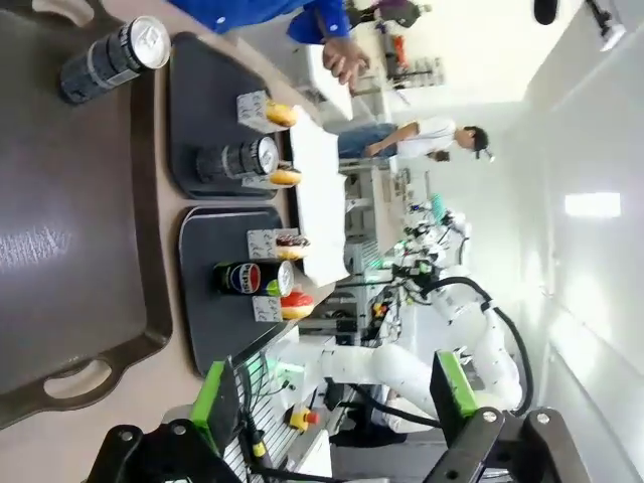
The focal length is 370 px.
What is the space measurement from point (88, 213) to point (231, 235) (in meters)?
0.288

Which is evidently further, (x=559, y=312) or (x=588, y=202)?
(x=559, y=312)

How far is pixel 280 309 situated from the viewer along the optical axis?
2.098 ft

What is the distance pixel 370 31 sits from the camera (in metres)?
3.559

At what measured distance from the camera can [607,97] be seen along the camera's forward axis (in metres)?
2.250

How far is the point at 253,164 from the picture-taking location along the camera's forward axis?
0.468 metres

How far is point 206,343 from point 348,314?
213.7 cm

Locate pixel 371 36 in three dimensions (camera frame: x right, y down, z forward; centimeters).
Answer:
(55.6, -232.9, 356.9)

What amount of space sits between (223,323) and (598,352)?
3338 mm

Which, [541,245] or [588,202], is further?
[541,245]

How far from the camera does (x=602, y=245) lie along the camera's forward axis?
8.330 feet

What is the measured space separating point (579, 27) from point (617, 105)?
1.014 m

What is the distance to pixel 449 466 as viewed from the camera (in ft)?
0.229

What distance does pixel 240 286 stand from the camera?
0.520 meters

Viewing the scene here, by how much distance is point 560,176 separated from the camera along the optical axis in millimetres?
3243

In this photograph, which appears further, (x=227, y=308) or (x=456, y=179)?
(x=456, y=179)

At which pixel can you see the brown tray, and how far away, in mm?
(60, 253), 286 mm

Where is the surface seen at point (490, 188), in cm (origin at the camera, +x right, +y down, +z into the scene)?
(208.5, -71.2, 414.3)
